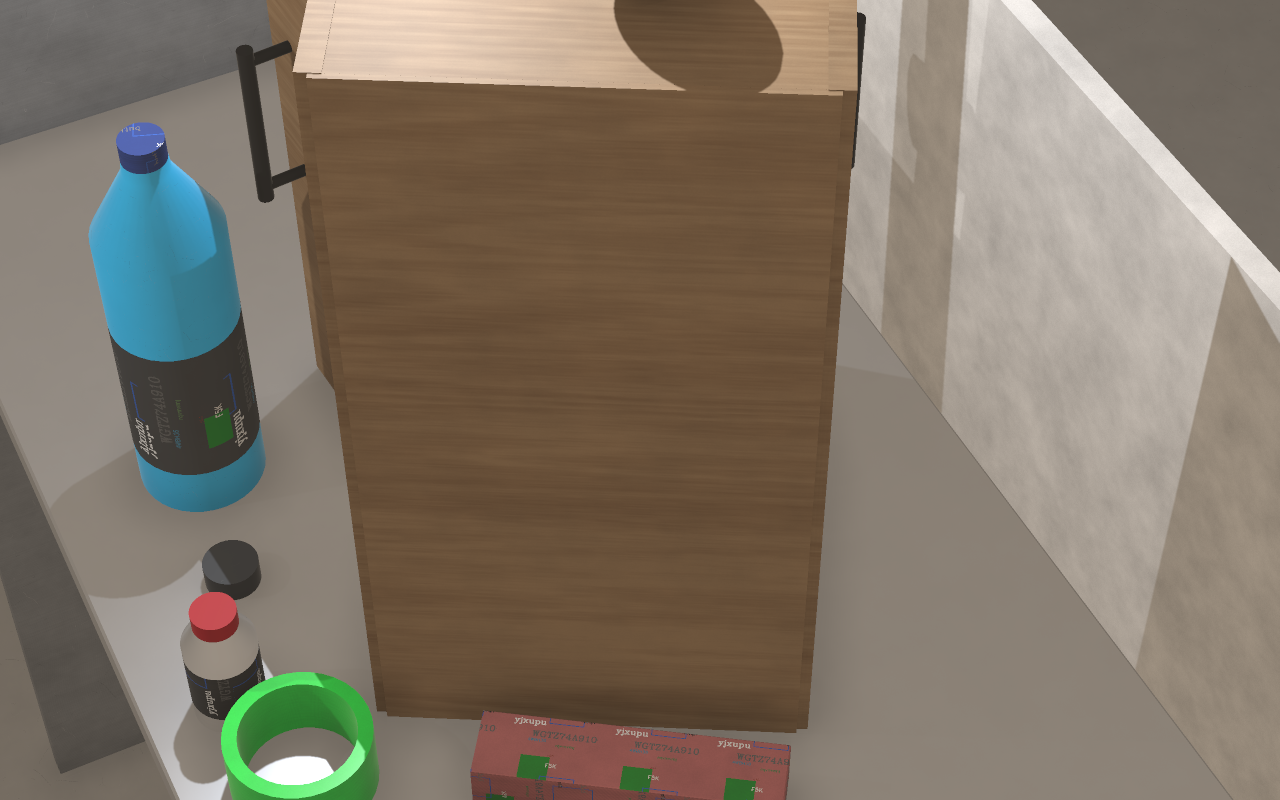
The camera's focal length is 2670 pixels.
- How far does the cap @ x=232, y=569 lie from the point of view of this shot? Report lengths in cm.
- 180 centimeters
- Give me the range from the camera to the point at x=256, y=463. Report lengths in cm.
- 186 centimeters
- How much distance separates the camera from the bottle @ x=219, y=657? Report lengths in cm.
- 168 centimeters
